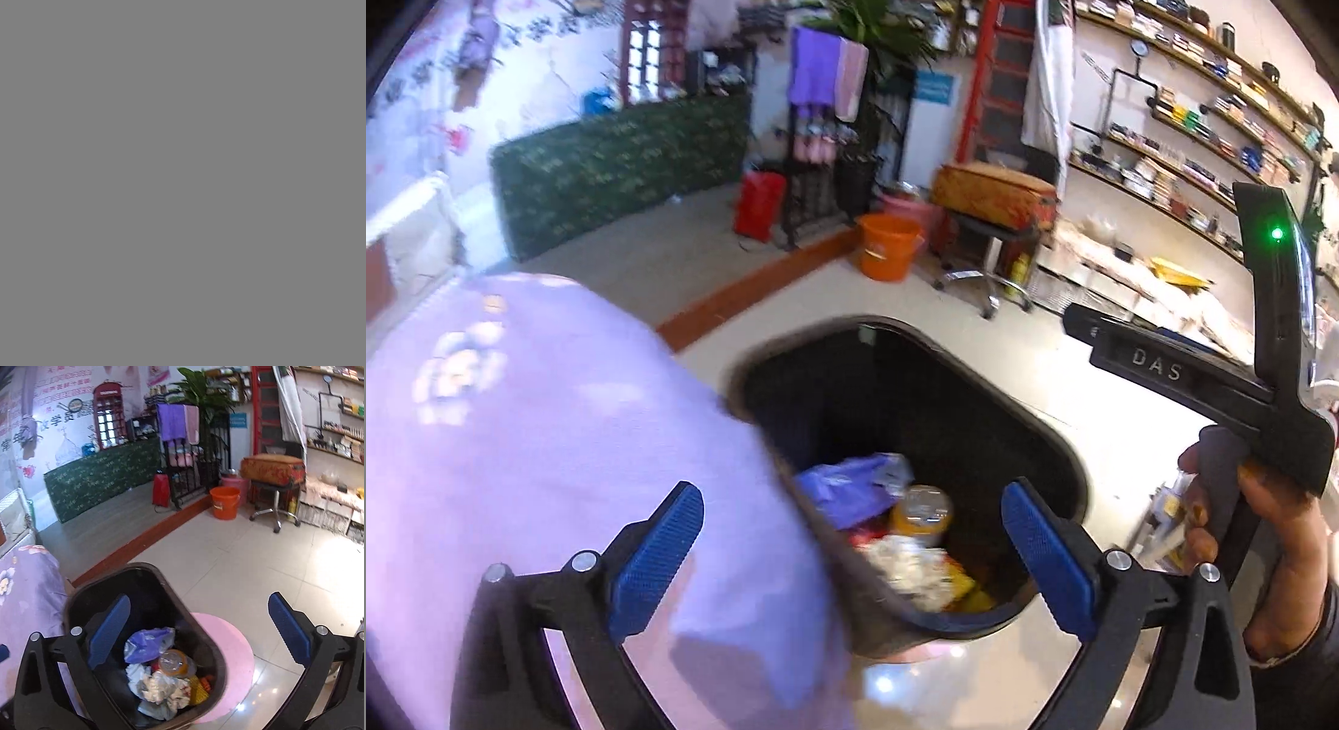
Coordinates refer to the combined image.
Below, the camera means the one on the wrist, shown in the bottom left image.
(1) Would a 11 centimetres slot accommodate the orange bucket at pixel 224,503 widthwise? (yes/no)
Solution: no
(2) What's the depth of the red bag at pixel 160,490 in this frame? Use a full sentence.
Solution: Along the camera's viewing axis, the red bag at pixel 160,490 is 163.0 centimetres out.
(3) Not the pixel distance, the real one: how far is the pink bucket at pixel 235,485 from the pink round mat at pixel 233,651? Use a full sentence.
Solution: The actual distance between the pink bucket at pixel 235,485 and the pink round mat at pixel 233,651 is close to 159.5 centimetres.
